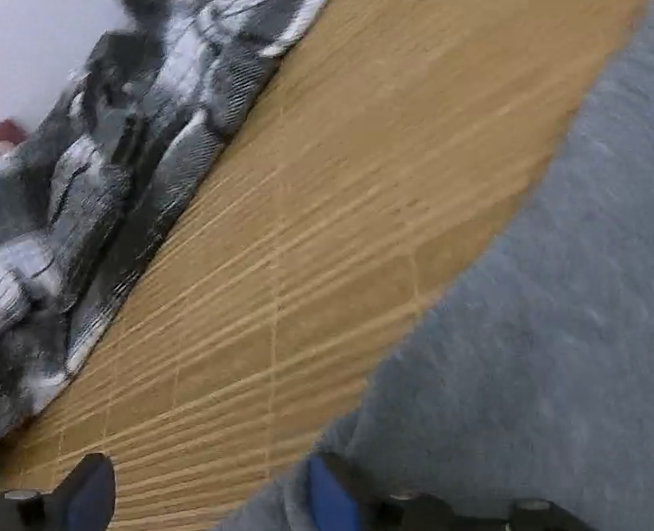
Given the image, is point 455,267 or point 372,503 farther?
point 455,267

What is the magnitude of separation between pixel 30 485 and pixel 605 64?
36.4 cm

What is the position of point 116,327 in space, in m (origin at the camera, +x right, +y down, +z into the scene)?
(-0.118, 0.034, 0.321)

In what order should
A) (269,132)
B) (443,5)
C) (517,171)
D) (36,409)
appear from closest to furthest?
1. (517,171)
2. (443,5)
3. (269,132)
4. (36,409)

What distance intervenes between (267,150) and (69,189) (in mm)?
185

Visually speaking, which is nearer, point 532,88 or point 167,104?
point 532,88

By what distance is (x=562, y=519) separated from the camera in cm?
9.0

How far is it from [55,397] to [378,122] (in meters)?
0.267

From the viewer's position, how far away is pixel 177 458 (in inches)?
8.71

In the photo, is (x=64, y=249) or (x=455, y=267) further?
(x=64, y=249)

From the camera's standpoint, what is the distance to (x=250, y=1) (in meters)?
0.333

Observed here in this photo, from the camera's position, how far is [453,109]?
191 mm

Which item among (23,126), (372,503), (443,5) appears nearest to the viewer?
(372,503)

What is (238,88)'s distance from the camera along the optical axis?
305 mm

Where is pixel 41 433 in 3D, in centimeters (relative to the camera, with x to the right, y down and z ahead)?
(-17.9, 10.7, 34.0)

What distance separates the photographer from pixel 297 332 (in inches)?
7.96

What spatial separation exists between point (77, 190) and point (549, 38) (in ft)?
1.040

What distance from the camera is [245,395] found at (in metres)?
0.208

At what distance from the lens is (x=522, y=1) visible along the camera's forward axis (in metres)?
0.185

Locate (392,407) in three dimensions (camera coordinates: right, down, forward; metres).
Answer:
(0.016, 0.033, 0.138)

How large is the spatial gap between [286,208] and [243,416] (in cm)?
8.5

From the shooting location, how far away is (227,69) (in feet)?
1.034
